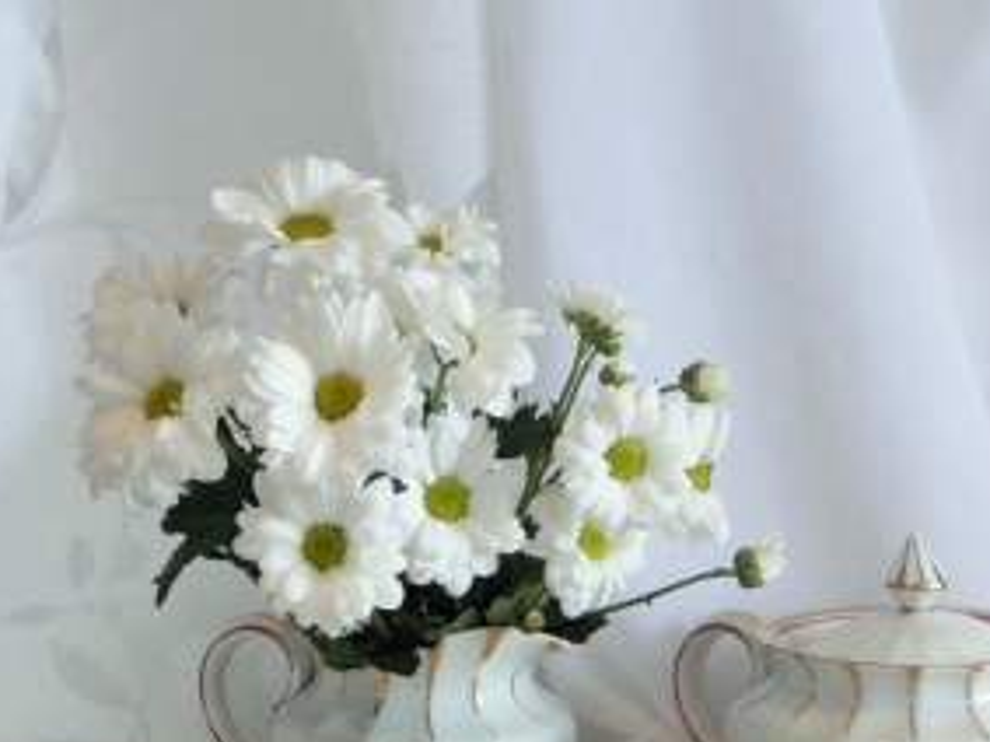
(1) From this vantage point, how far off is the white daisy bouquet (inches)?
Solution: 40.0 inches
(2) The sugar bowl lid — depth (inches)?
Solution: 44.6 inches
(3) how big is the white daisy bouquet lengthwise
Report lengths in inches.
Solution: 9.0 inches
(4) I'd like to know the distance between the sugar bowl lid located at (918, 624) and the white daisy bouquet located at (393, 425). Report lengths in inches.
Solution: 8.5 inches
